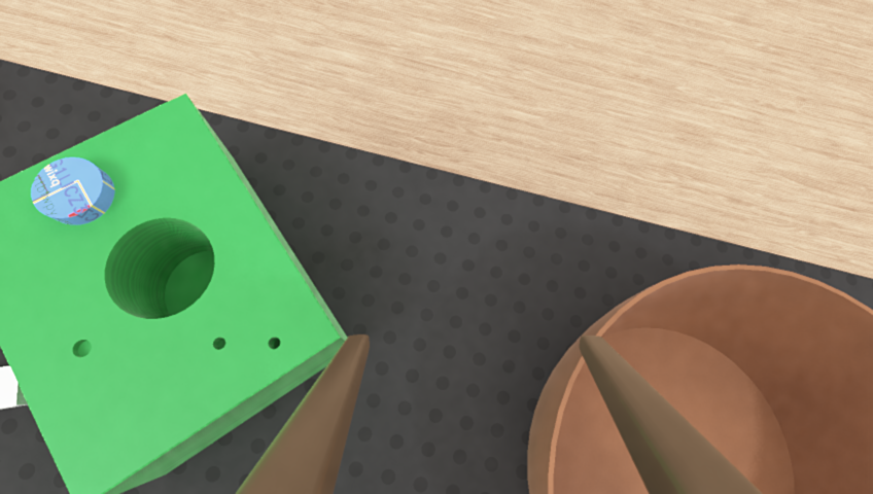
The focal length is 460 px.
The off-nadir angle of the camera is 17°.
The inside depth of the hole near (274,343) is 1 cm.
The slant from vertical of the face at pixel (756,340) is 15°.
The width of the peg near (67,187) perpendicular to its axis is 3 cm.
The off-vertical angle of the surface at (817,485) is 17°.
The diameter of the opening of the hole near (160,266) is 4 cm.
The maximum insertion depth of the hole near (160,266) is 5 cm.
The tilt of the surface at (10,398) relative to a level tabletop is 2°.
